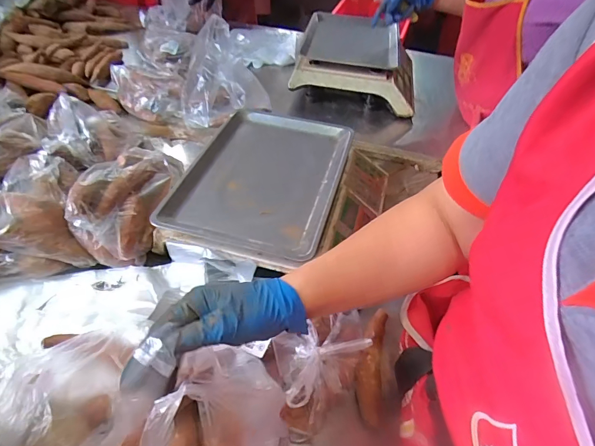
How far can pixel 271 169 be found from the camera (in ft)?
2.315

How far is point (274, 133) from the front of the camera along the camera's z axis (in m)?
0.738

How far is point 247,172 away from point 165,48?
1.908 feet

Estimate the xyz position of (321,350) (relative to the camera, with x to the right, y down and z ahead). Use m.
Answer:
(0.028, 0.147, 0.443)

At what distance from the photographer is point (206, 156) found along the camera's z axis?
662mm

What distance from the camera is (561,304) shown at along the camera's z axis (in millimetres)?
190

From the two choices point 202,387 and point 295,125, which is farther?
point 295,125

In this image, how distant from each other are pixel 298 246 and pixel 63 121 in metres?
0.456

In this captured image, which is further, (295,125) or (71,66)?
(71,66)

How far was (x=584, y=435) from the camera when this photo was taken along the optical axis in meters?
0.167

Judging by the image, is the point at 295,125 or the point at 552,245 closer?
the point at 552,245

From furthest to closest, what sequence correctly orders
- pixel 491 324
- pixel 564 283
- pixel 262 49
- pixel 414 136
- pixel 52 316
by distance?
pixel 262 49
pixel 414 136
pixel 52 316
pixel 491 324
pixel 564 283

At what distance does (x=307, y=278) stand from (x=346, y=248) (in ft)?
0.172

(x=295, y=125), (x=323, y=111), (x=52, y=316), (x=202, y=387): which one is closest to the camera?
(x=202, y=387)

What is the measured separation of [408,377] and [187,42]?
104.2cm

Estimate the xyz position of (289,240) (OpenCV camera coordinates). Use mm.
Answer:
(-11, 25, 542)

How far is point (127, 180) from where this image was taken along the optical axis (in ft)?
1.933

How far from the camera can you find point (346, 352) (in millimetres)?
458

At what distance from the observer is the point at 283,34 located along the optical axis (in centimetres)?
128.9

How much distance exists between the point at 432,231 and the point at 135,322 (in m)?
0.409

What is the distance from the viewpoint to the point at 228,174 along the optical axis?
66.8 cm

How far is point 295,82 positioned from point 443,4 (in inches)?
17.58

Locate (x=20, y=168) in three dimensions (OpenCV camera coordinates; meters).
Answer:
(-0.424, -0.083, 0.587)
